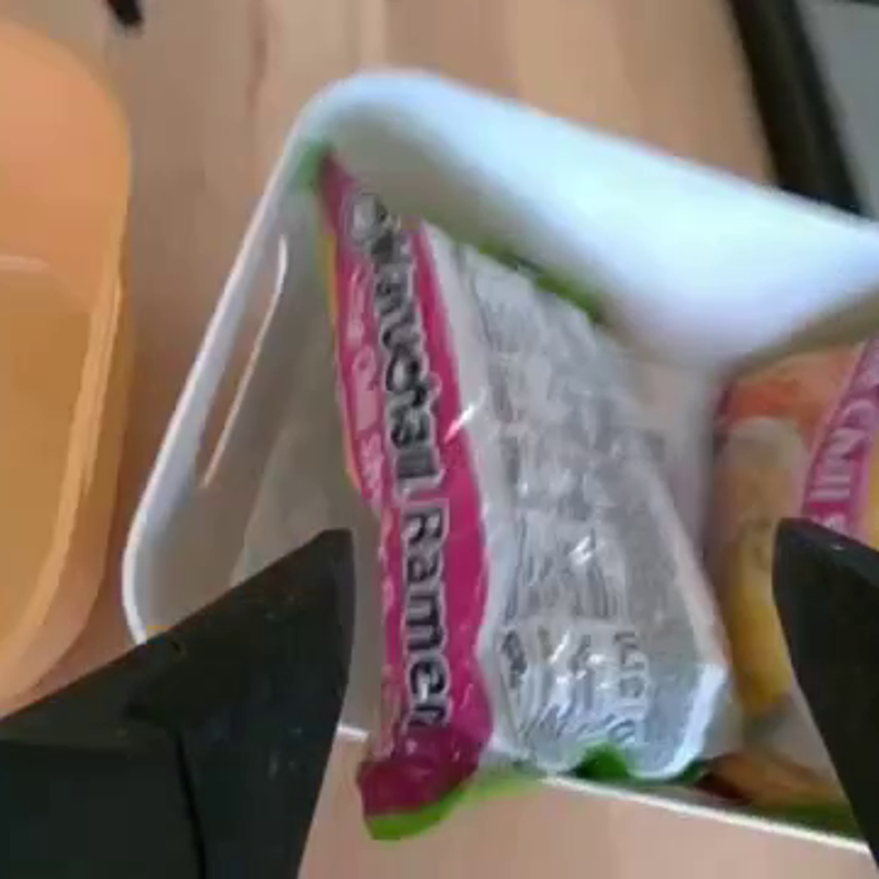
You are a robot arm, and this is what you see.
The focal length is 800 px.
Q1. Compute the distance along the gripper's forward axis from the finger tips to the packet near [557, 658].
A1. Around 31 mm

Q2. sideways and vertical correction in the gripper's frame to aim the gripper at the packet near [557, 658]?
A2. Right 5 mm, then down 36 mm

